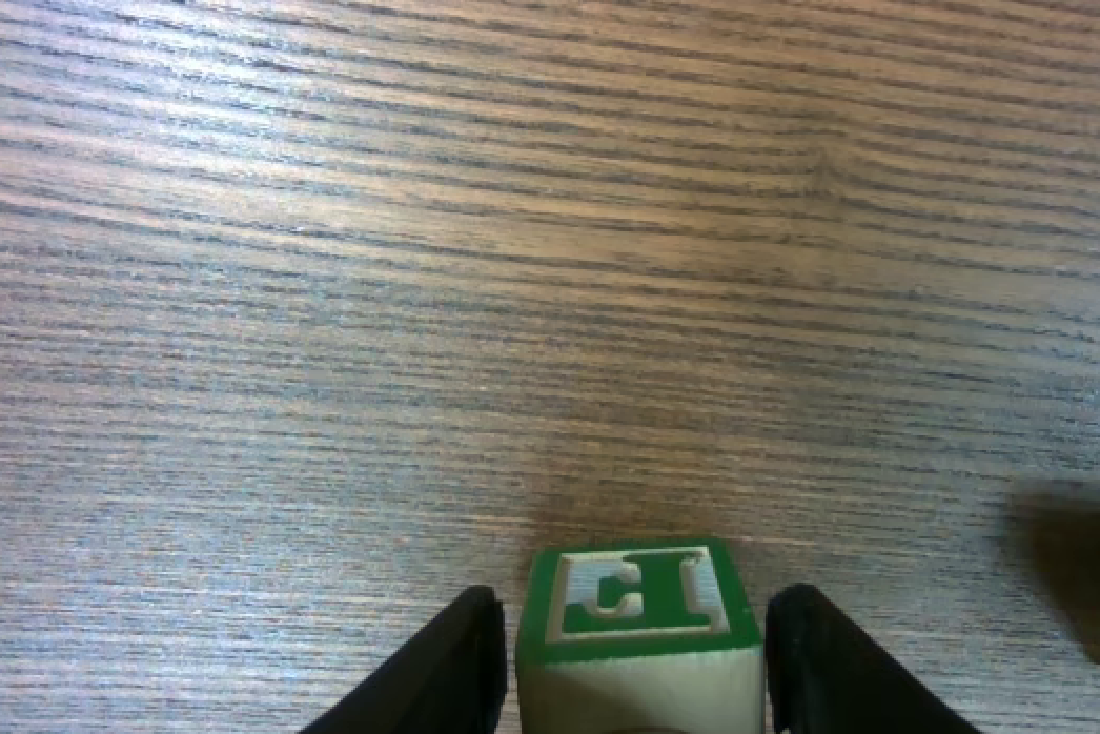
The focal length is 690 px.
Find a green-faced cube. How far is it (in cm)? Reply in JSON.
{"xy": [638, 650], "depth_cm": 7.9}
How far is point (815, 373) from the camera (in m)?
0.103
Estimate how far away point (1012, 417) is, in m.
0.107
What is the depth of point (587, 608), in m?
0.087
